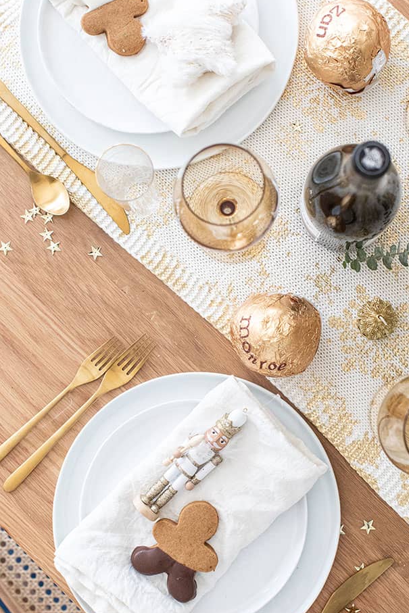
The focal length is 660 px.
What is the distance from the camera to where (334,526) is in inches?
35.9

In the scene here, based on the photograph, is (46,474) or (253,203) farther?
(46,474)

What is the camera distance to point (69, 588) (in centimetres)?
92

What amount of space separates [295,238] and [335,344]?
16cm

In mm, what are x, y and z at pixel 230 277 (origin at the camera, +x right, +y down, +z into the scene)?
(36, -41, 932)

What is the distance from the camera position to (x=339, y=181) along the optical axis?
744mm

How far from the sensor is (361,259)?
833 millimetres

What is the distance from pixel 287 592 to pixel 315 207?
525mm

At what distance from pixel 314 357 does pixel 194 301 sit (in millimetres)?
184

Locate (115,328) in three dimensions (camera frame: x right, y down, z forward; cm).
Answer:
(-13, 3, 95)

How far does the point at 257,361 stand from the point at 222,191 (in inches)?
8.6

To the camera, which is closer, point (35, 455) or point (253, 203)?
point (253, 203)

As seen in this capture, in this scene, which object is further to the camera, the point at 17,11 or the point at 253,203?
the point at 17,11

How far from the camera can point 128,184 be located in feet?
3.01

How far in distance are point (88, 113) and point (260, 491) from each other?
0.56 metres

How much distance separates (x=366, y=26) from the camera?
791 millimetres

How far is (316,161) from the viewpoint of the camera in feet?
2.77

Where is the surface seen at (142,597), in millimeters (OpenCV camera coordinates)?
(-80, 376, 879)

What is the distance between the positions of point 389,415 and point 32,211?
56 cm

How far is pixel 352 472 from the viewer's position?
934mm

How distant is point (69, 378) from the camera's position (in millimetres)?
955
